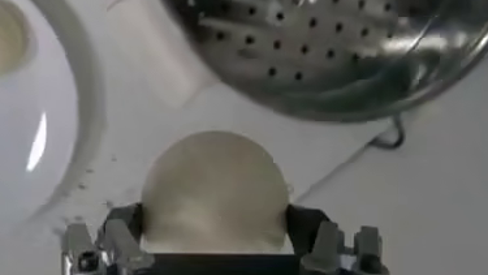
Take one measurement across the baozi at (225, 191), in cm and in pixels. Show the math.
Physical size ≈ 7.7 cm
Endpoints: (142, 191), (288, 191)
Size in the image = 288 − 142 = 146 px
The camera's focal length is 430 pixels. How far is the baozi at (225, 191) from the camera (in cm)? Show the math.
Depth = focal length × physical size ÷ size in the image = 430 × 7.7 ÷ 146 = 22.7 cm
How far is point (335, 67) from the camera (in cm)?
37.5
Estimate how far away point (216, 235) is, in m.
0.214
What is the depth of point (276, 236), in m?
0.219
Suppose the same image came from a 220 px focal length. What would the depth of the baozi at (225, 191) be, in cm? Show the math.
Depth = focal length × physical size ÷ size in the image = 220 × 7.7 ÷ 146 = 11.6 cm
